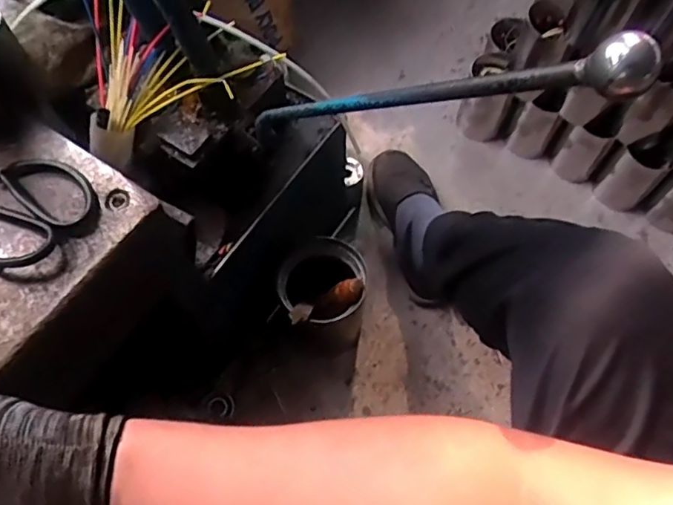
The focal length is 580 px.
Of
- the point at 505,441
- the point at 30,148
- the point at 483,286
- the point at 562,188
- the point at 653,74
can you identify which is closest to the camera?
the point at 653,74

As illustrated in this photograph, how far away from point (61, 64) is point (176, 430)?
0.502 metres

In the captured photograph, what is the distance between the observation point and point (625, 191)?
968 millimetres

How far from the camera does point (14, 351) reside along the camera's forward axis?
0.429m

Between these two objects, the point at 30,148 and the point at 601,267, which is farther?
the point at 30,148

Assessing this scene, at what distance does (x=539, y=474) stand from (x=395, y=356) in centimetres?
58.9

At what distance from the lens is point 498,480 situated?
29.0cm

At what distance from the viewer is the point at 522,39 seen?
2.964 feet

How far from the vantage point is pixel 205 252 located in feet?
2.179

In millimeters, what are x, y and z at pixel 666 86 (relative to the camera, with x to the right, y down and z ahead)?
(463, -232, 791)

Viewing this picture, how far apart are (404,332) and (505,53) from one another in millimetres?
516

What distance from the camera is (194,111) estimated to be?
0.623m

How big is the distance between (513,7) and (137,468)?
1.247m

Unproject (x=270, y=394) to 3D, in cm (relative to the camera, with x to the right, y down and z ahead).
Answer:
(-9.5, 20.5, 83.3)

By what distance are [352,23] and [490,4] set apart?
31.3cm

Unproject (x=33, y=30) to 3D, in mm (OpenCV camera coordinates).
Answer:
(-329, -240, 637)

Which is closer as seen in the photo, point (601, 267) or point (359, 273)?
point (601, 267)

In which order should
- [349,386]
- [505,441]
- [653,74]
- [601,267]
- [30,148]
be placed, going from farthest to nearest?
[349,386], [30,148], [601,267], [505,441], [653,74]

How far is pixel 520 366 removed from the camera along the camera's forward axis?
1.593 feet

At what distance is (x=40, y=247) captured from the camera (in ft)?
1.502

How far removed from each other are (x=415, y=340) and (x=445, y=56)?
0.622m

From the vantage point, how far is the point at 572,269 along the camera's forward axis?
46.7 centimetres

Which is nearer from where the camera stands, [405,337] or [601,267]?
[601,267]
